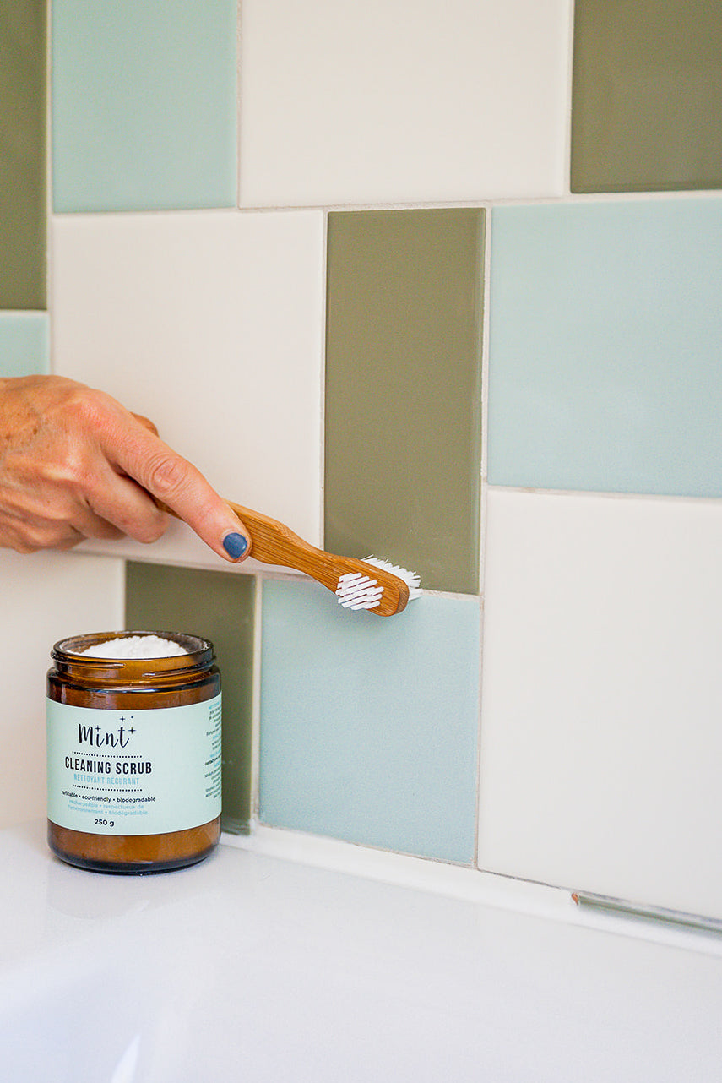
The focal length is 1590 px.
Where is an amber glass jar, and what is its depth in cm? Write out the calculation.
Position in the image: (133, 755)
Opposite edges: (133, 872), (134, 632)
Size in the image = √((134 - 133)² + (872 - 632)²) = 240 px
True size ≈ 9.3 cm
Distance from the camera = focal length × true size / size in the image = 1590 × 9.3 / 240 = 61.6 cm
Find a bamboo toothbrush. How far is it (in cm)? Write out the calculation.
Position in the image: (329, 568)
Opposite edges: (160, 505), (418, 595)
Size in the image = √((418 - 160)² + (595 - 505)²) = 273 px
True size ≈ 10.6 cm
Distance from the camera = focal length × true size / size in the image = 1590 × 10.6 / 273 = 61.7 cm
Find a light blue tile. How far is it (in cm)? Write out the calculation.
Position in the image: (371, 721)
Opposite edges: (314, 584), (422, 855)
Size in the image = √((422 - 314)² + (855 - 584)²) = 292 px
True size ≈ 11.8 cm
Distance from the camera = focal length × true size / size in the image = 1590 × 11.8 / 292 = 64.3 cm
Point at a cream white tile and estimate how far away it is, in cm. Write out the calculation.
Position in the image: (204, 345)
Opposite edges: (123, 214), (318, 536)
Size in the image = √((318 - 123)² + (536 - 214)²) = 376 px
True size ≈ 15.7 cm
Distance from the camera = focal length × true size / size in the image = 1590 × 15.7 / 376 = 66.4 cm
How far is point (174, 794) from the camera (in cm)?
61.7
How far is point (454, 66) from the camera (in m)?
0.604
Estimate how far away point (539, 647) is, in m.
0.607
